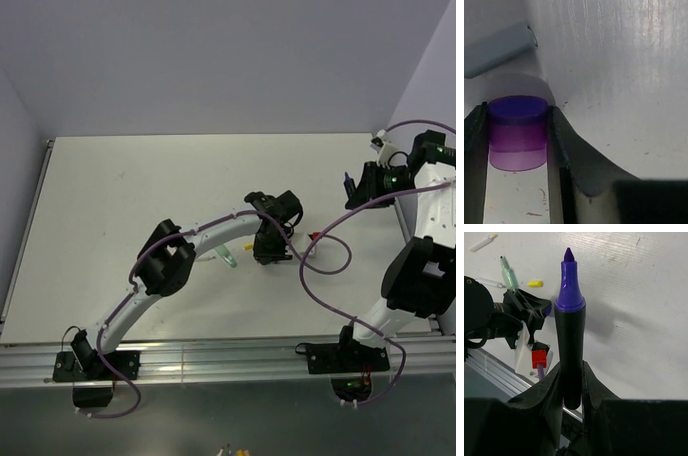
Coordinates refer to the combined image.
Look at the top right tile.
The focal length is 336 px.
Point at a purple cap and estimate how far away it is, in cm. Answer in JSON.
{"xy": [516, 137], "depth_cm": 13.6}
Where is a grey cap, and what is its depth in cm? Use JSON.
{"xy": [498, 49], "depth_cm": 12.9}
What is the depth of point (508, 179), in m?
0.17
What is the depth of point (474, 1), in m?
0.12
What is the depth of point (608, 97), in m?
0.15
